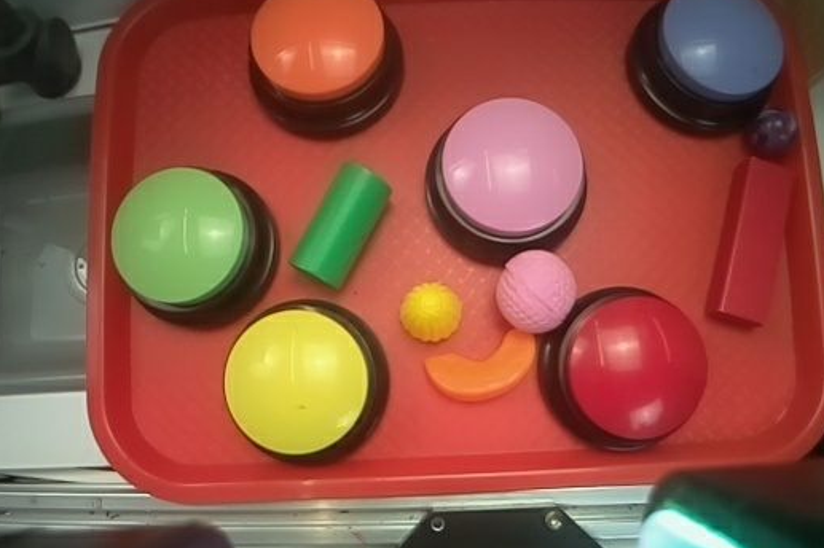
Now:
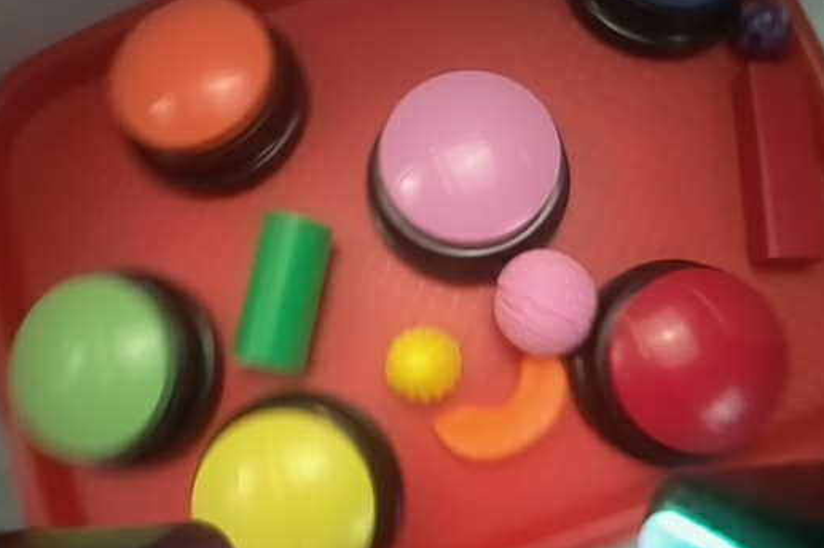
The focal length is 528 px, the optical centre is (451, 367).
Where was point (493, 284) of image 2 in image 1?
[501, 267]
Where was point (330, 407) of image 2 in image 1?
[351, 323]
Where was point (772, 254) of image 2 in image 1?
[720, 308]
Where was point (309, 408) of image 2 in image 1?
[334, 319]
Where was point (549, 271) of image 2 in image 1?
[545, 267]
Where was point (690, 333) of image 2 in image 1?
[640, 350]
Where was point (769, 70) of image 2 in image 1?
[766, 166]
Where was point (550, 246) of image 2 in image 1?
[554, 251]
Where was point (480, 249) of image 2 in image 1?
[500, 237]
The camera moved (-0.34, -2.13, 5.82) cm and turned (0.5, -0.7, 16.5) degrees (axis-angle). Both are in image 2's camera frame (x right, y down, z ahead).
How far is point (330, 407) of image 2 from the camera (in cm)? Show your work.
Same point in image 1: (351, 323)
Lens distortion: small
Corrected for the turn = (351, 323) rotated by (-0.5, 0.7, -16.5) degrees = (350, 357)
Shift in y = 357 - 407 = -50 px
Pixels from centre = 357 - 367 = -10 px
Depth = (focal length * move down - pixels from centre * move ahead) / shift = (528 * (-2.13) - (-10) * 5.82) / (-50) = (-1124.64 - (-58.2)) / (-50) = -1066.44 / (-50) = 21.3 cm
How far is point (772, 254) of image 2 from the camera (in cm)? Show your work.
Same point in image 1: (720, 308)
Lens distortion: too large to triangulate
Depth by eye ≈ 22.3 cm
